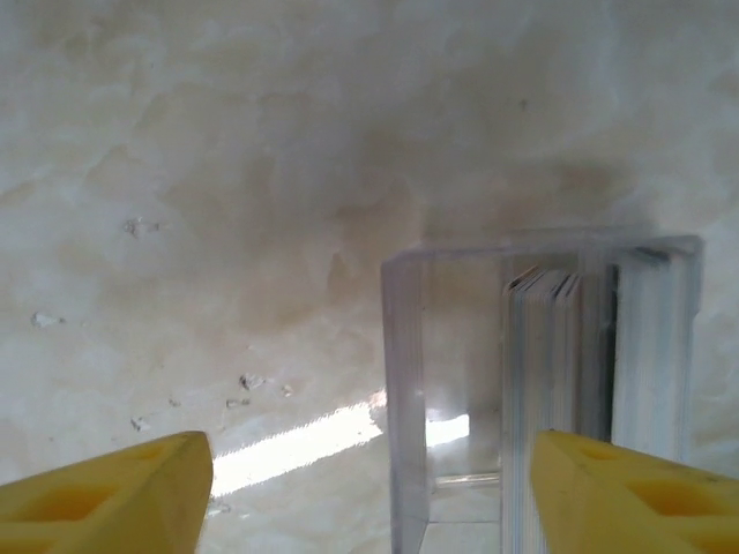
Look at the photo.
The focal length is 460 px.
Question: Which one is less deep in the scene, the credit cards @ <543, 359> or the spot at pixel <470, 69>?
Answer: credit cards @ <543, 359>

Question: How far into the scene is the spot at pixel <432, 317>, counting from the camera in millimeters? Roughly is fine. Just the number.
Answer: 181

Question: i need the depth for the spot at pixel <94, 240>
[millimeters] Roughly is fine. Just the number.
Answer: 169

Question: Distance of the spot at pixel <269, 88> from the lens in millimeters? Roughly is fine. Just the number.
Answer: 166

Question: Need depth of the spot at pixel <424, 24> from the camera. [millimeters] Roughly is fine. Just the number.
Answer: 166

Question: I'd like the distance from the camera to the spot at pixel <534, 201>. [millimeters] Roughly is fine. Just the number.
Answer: 177

